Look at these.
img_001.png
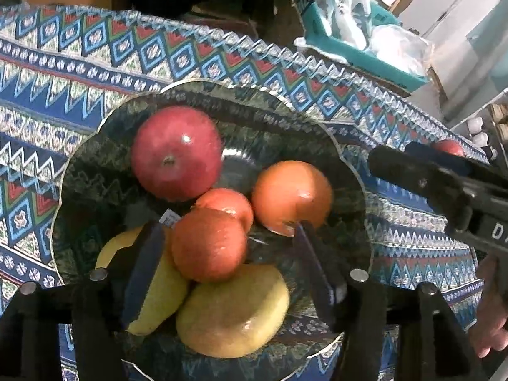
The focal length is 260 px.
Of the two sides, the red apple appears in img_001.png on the left.
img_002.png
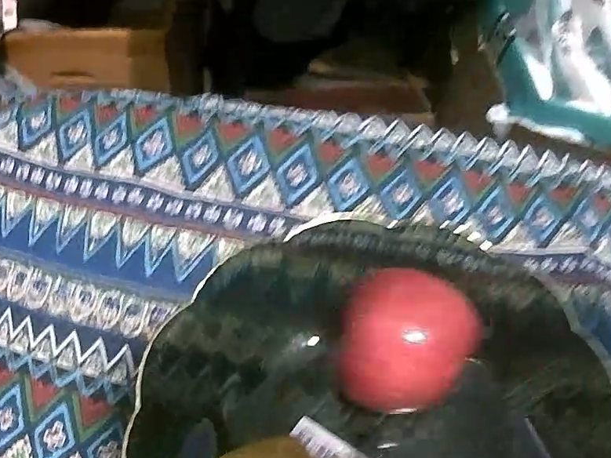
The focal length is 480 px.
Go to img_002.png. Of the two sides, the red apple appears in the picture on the right.
